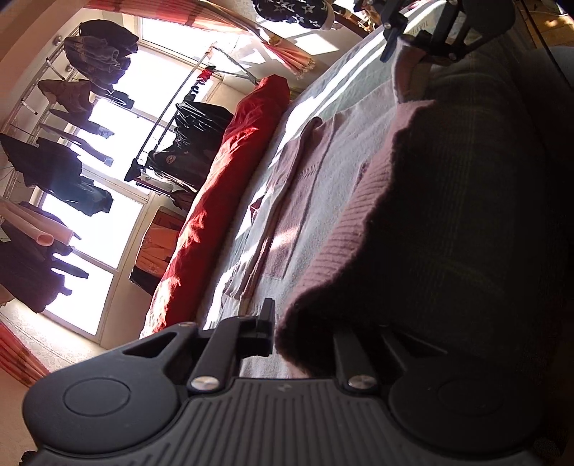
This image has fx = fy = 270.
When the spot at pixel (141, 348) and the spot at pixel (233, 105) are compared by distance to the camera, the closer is the spot at pixel (141, 348).
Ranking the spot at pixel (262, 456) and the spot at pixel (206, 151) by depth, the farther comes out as the spot at pixel (206, 151).
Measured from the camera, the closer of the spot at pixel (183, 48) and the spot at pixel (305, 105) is the spot at pixel (305, 105).
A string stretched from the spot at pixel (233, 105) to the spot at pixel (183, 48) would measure 94 centimeters.
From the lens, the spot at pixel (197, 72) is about 232 centimeters away.
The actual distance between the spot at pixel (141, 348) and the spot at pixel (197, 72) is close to 304 centimeters.
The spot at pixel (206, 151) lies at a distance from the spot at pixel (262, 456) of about 254 centimeters.
